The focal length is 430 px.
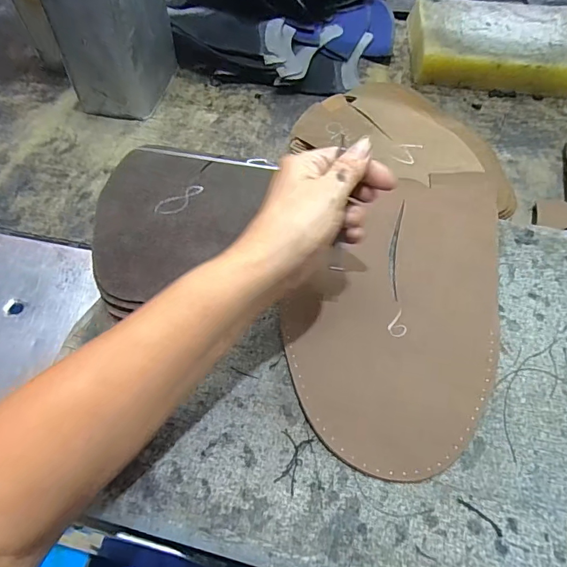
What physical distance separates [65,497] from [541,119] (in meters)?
0.713

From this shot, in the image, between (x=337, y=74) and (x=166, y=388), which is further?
(x=337, y=74)

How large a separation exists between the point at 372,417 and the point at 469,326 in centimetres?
10.2

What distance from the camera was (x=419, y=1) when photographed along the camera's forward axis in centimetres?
73.3

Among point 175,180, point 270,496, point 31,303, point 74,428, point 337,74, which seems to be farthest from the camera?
point 337,74

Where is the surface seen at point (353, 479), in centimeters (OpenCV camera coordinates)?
(4.4, 12.3, 27.2)

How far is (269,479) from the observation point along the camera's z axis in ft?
0.896

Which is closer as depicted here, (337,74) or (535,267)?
(535,267)

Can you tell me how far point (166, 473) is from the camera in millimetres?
276

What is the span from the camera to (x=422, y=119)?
53.4 centimetres

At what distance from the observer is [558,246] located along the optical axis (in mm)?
360

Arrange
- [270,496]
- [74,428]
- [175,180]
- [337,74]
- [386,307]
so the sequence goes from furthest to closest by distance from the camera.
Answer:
[337,74], [175,180], [386,307], [270,496], [74,428]

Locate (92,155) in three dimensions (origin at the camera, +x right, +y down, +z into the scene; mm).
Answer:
(-258, -173, 572)

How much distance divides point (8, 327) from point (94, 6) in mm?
369

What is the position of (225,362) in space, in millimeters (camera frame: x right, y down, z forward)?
(-42, 58, 317)

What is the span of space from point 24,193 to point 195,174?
0.921 feet

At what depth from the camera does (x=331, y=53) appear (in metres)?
0.695

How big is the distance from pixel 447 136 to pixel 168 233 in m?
0.362

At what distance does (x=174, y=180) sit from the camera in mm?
388

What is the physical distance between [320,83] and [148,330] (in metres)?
0.556

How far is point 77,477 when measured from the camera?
0.707ft

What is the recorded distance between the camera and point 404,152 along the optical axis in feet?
1.655

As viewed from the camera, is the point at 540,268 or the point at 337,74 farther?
the point at 337,74
